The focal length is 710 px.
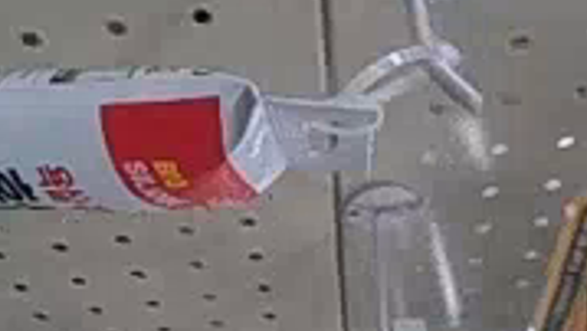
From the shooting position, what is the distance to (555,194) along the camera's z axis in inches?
13.04

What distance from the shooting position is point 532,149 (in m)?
0.303

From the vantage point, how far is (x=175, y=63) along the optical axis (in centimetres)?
25.0

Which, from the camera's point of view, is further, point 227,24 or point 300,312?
point 300,312

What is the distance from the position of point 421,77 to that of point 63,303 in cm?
21.5

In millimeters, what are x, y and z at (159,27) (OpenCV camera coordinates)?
(-45, -46, 236)

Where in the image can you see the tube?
[50,145]

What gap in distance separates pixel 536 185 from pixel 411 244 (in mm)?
66

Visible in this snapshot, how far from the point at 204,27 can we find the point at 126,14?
0.085ft

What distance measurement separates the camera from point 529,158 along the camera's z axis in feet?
1.010

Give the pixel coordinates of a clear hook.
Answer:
(411, 73)

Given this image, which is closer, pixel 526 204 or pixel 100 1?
pixel 100 1

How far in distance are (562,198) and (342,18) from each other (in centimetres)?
15.8

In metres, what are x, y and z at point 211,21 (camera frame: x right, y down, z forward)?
(-0.027, -0.048, 0.236)

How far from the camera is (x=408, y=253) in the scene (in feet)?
1.169

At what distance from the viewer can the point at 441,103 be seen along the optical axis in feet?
0.909

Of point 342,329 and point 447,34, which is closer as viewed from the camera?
point 447,34

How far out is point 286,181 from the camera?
304 mm

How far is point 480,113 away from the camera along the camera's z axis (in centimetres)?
28.3
